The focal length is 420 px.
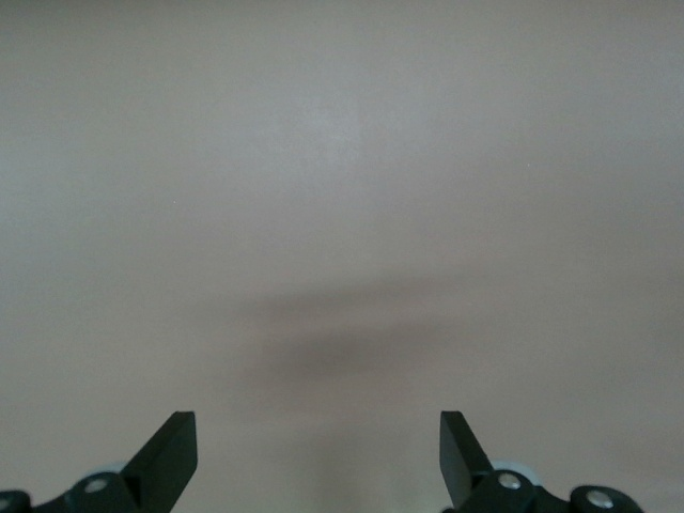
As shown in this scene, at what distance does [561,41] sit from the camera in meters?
0.54

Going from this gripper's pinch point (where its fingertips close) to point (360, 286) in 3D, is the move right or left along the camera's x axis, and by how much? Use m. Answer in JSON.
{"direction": "right", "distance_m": 0.032}

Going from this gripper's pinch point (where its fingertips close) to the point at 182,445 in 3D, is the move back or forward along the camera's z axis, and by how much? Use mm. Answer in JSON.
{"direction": "back", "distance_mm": 27}

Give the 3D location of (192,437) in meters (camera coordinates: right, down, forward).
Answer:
(-0.055, 0.064, 0.149)

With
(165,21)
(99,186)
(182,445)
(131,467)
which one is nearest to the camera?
(131,467)

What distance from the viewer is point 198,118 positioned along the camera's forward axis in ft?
1.82

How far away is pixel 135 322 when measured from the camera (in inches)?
23.69

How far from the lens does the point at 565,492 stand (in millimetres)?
641

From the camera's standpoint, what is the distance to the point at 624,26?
0.53 metres

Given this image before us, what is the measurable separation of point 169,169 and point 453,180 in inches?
15.36

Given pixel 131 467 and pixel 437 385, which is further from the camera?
pixel 437 385

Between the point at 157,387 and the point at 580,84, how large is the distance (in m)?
0.73

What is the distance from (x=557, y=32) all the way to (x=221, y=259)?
54.2 cm

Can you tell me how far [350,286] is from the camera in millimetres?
591

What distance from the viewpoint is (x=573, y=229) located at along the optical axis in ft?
1.89

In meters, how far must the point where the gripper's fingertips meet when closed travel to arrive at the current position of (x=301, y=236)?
0.43

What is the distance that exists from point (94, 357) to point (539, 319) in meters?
0.66

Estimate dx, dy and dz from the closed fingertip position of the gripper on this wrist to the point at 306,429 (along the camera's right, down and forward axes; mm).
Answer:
(-49, 193, 463)

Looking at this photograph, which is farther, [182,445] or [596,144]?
[596,144]

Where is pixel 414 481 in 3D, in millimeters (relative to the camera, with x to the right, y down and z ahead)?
(107, 343, 641)

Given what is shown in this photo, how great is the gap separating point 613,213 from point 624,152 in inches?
3.26

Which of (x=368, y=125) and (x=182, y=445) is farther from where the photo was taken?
(x=368, y=125)

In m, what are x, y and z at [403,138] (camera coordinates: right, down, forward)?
(0.078, -0.166, 0.558)

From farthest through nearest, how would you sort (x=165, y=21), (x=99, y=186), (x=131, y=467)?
1. (x=99, y=186)
2. (x=165, y=21)
3. (x=131, y=467)

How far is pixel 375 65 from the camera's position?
0.54 metres

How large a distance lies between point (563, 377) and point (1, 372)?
0.84 meters

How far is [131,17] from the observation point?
0.53 meters
